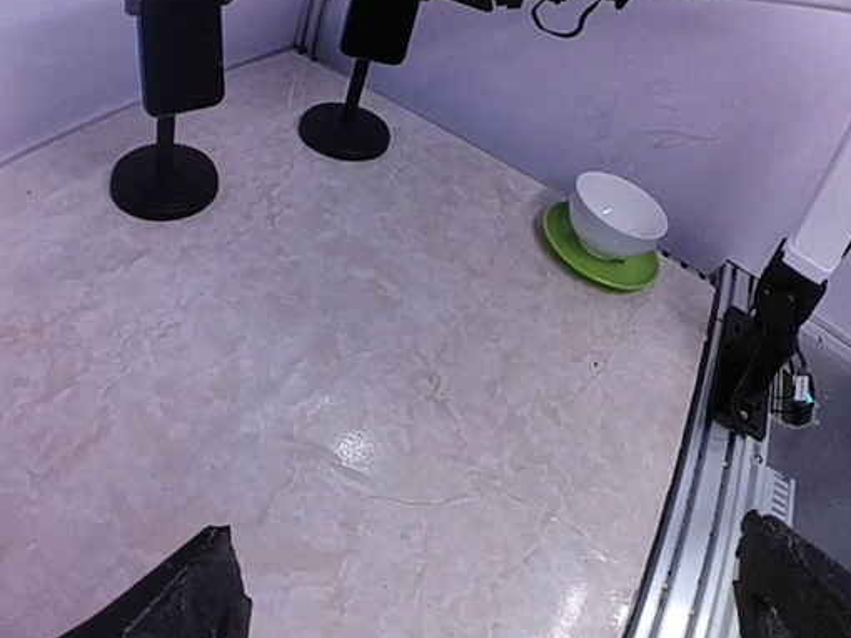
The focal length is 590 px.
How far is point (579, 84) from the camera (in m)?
0.759
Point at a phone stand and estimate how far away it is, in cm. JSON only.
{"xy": [164, 181], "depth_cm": 50.9}
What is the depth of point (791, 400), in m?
0.592
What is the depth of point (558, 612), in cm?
35.2
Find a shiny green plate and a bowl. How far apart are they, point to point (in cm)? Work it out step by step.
Shiny green plate: pixel (638, 273), depth ≈ 65.7 cm
Bowl: pixel (604, 226), depth ≈ 61.1 cm
Difference across the image ≈ 6.9 cm
Depth difference = 65.7 − 61.1 = 4.6 cm
Distance = √(difference across the image² + depth difference²) = √(6.9² + 4.6²) = 8.3 cm
